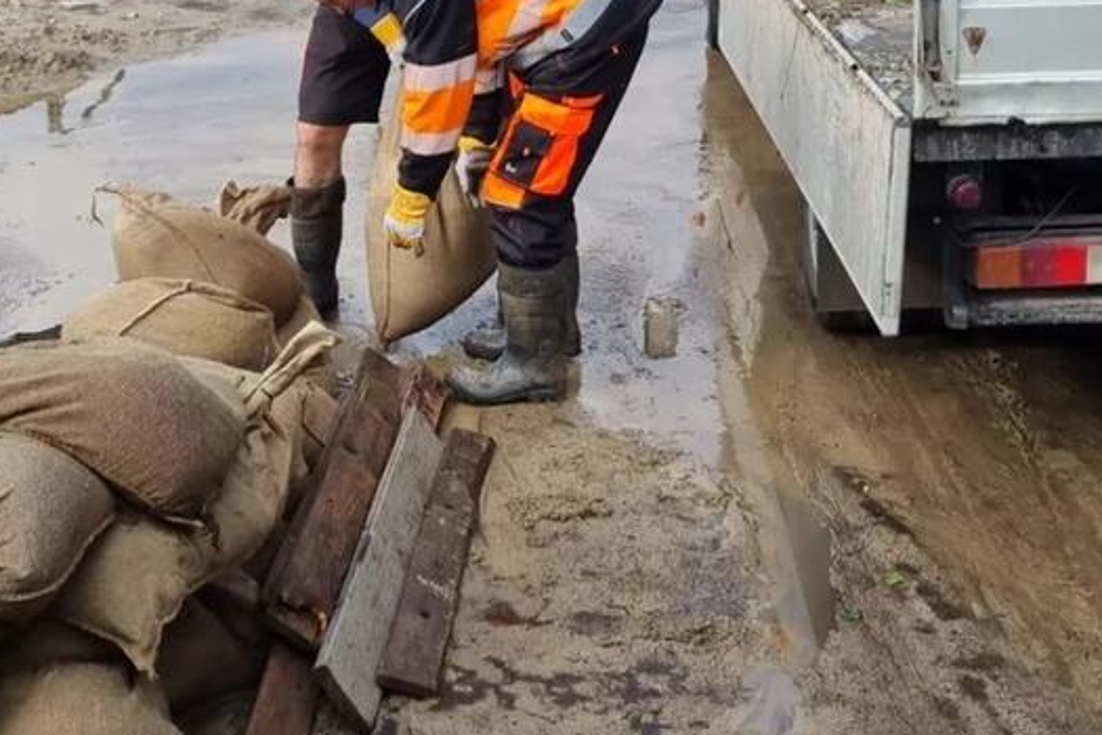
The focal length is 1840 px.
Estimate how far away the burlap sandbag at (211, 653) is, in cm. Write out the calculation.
Opposite edges: (211, 593), (211, 704)
Real size ≈ 20.5 cm
Size in the image = 704 − 593 = 111 px
Distance = focal length × real size ÷ size in the image = 1840 × 20.5 ÷ 111 = 339.8 cm
